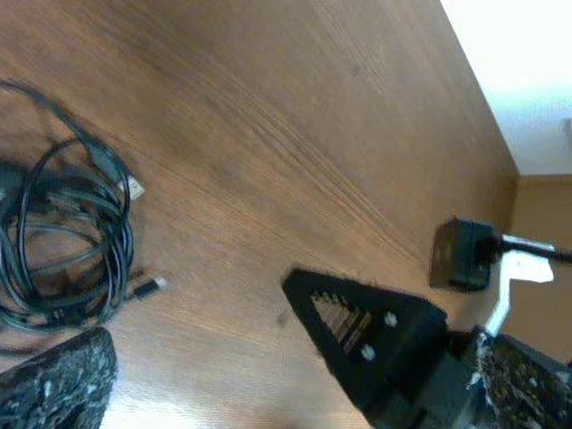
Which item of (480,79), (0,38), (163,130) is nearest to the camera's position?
(0,38)

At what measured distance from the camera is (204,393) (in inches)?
13.05

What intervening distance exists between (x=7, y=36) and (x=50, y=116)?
0.152ft

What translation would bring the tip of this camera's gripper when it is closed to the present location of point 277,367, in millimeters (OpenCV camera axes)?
(-14, 121, 296)

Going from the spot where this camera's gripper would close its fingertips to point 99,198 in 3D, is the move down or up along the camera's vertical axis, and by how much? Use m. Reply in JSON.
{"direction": "up", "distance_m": 0.045}

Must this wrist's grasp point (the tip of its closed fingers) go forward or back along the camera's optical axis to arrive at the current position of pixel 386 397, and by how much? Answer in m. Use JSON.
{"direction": "forward", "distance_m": 0.085}

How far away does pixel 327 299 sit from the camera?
220mm

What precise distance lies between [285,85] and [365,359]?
278 mm

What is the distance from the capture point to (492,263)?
0.693ft

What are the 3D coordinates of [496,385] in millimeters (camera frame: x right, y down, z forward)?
(51, 41, 90)

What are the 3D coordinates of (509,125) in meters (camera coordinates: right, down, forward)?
(0.511, -0.203, 0.848)

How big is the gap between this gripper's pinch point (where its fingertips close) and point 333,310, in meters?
0.13

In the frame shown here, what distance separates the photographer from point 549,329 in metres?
0.82

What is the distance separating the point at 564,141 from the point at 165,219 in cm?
90.7

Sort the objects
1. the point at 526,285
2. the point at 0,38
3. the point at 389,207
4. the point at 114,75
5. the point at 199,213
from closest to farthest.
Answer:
the point at 0,38 → the point at 114,75 → the point at 199,213 → the point at 389,207 → the point at 526,285

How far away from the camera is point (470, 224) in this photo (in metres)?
0.22

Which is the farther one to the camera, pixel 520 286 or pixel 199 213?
pixel 520 286

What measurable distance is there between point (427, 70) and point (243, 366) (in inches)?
20.04

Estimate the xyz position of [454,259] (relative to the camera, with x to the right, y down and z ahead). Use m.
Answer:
(0.098, 0.026, 0.219)

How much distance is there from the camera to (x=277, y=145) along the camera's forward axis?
0.38 metres

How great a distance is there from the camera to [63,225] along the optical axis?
0.826 feet

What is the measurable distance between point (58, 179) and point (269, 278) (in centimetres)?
19.9

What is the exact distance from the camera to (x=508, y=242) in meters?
0.21

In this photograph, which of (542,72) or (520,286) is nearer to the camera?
(542,72)

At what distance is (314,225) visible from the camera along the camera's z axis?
421 mm

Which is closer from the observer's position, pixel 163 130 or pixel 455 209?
pixel 163 130

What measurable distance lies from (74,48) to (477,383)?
0.977ft
